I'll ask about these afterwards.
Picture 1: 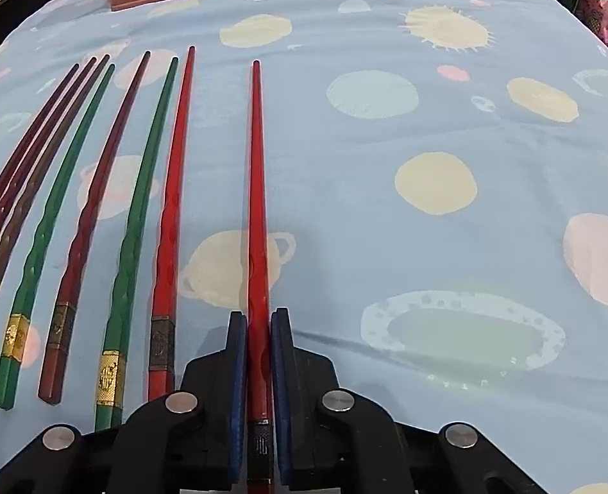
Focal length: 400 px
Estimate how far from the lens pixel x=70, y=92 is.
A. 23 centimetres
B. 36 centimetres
A.
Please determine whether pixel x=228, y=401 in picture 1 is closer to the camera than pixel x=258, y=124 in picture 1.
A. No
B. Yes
B.
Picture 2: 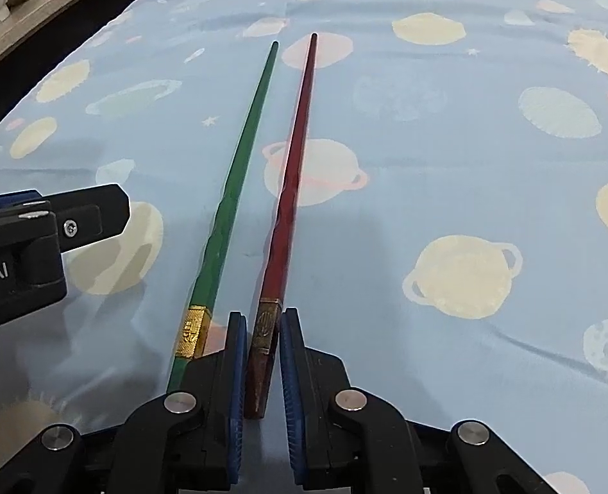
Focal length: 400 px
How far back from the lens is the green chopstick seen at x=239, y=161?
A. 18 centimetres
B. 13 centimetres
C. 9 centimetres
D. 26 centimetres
A.
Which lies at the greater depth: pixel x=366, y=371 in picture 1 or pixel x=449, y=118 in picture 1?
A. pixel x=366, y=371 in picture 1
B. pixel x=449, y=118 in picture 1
B.
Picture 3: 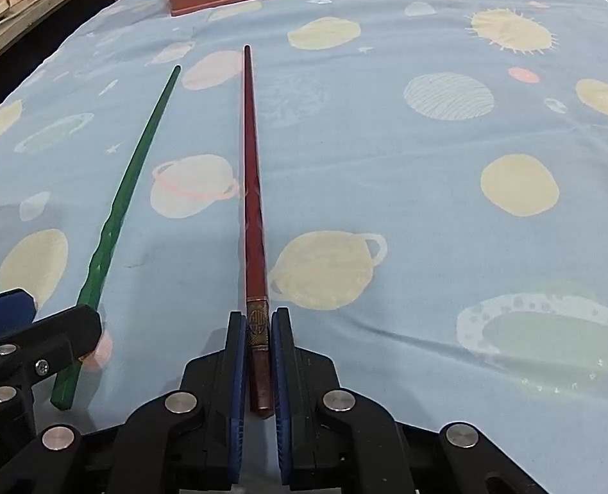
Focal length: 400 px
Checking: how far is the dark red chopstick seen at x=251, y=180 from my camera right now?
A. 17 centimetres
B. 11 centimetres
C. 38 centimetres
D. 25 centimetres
A.
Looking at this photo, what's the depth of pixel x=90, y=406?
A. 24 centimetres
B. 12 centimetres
B.
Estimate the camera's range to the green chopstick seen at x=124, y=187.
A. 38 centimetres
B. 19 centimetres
B.
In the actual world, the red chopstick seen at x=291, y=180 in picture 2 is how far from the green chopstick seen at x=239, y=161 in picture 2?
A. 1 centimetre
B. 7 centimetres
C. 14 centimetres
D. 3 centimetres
D.
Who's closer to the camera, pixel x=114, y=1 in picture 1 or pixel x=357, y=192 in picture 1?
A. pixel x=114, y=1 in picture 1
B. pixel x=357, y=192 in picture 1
B.
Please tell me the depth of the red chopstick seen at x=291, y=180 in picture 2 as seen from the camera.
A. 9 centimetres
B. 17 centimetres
B.
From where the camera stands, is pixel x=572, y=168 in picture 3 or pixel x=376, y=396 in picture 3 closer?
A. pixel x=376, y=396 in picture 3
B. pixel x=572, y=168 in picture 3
A.
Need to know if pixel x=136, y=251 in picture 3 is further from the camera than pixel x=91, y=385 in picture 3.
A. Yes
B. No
A.
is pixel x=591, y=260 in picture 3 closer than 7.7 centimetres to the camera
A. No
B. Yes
A.
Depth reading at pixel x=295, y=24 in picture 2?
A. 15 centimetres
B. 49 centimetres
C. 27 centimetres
C.
